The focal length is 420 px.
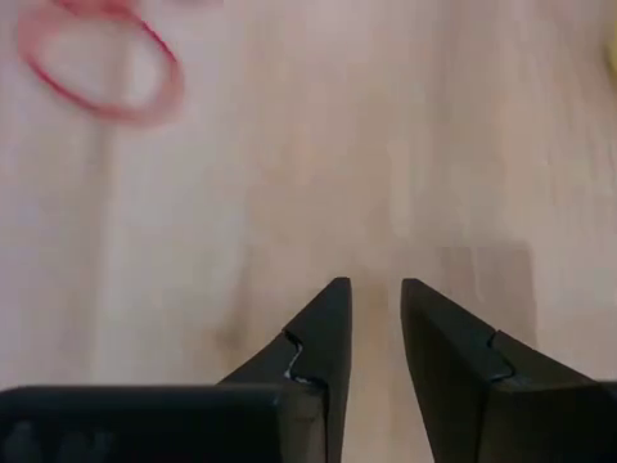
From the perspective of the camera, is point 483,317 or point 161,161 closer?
point 483,317

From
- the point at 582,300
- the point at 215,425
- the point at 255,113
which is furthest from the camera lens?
the point at 255,113

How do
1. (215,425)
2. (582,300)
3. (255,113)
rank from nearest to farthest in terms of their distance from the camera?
1. (215,425)
2. (582,300)
3. (255,113)

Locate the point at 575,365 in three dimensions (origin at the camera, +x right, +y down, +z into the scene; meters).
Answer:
(0.078, 0.039, 0.115)

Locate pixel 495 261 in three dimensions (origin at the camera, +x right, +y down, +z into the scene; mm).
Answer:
(57, 9, 124)

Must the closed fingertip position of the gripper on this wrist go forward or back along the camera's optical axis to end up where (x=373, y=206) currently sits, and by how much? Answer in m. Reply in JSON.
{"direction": "forward", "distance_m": 0.023}

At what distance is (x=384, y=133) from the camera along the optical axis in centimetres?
13.5

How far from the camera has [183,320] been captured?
130 millimetres

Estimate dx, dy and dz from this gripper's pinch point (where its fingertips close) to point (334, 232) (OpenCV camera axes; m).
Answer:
(-0.012, -0.018, 0.023)

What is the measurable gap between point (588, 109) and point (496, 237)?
54mm

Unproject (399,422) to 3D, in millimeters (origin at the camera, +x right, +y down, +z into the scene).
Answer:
(26, 55, 118)

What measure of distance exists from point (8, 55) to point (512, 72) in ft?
0.571

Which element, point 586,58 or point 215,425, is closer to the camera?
point 215,425

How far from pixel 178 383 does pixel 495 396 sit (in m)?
0.097

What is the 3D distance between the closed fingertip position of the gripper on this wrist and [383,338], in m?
0.021

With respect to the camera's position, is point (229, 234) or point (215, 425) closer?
point (215, 425)

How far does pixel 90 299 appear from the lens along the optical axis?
135 mm

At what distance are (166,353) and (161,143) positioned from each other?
0.220 feet

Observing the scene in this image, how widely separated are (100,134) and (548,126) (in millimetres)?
148

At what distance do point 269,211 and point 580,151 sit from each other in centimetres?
10.2

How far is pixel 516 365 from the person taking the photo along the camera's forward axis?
0.063 meters

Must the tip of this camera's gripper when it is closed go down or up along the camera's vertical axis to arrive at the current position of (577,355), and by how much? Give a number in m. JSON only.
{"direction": "down", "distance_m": 0.018}

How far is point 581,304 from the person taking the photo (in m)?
0.118

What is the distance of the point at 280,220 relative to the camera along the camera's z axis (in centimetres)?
13.3

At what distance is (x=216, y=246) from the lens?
13.4 cm

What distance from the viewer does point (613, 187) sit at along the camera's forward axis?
124mm

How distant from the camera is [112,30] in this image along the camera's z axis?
0.500ft
